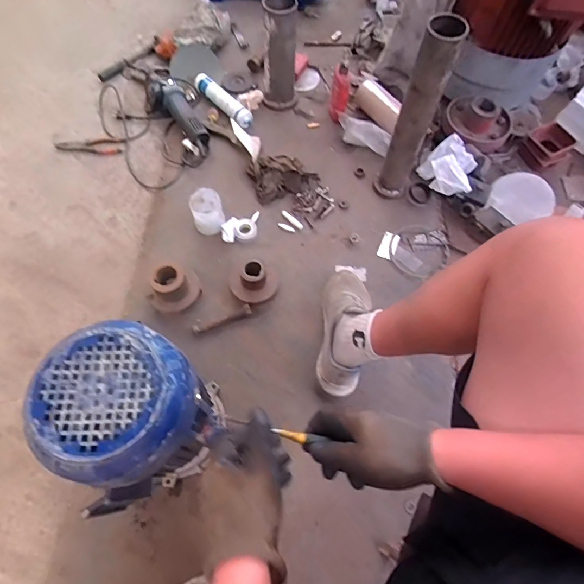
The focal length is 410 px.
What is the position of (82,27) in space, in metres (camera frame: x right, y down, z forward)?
(-0.784, -0.986, 1.515)

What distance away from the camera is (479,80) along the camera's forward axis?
1265 mm

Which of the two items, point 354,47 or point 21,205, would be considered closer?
point 21,205

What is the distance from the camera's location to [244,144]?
46.46 inches

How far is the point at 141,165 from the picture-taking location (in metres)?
1.204

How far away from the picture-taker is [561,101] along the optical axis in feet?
4.914

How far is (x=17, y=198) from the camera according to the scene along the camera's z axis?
114.7 centimetres

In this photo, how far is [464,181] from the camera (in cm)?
111.1

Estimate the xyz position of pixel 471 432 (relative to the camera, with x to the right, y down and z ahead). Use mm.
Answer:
(180, 141, 407)

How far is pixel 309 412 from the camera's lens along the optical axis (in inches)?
35.49

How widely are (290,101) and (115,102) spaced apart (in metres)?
0.555

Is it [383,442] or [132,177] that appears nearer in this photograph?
[383,442]

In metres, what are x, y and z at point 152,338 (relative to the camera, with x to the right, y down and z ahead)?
(-0.170, 0.056, 0.493)

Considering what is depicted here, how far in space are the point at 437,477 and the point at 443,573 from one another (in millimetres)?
87

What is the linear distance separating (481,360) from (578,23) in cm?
116.1

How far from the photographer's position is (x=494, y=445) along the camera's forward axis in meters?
0.389

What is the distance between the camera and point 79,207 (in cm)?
114.1

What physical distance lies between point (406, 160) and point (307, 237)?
33.1 cm

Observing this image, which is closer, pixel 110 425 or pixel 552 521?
pixel 552 521

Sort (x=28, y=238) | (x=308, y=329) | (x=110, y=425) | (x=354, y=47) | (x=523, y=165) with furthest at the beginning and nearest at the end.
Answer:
(x=354, y=47) → (x=523, y=165) → (x=28, y=238) → (x=308, y=329) → (x=110, y=425)

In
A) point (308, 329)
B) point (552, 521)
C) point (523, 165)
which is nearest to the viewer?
point (552, 521)

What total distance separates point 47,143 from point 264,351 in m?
0.943

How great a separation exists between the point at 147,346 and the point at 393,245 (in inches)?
31.22
